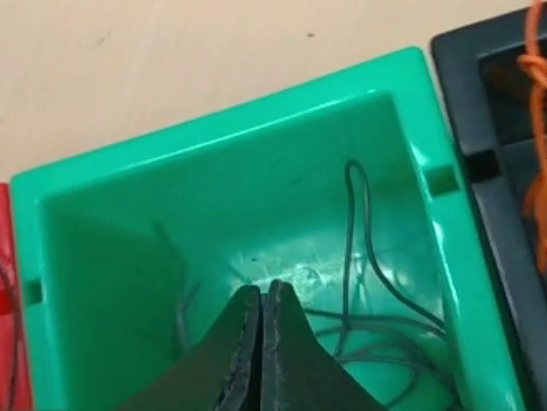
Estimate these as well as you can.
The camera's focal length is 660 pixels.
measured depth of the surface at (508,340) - 138 millimeters.
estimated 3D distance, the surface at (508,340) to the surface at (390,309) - 80 millimeters.
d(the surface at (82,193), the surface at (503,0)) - 159 millimeters.
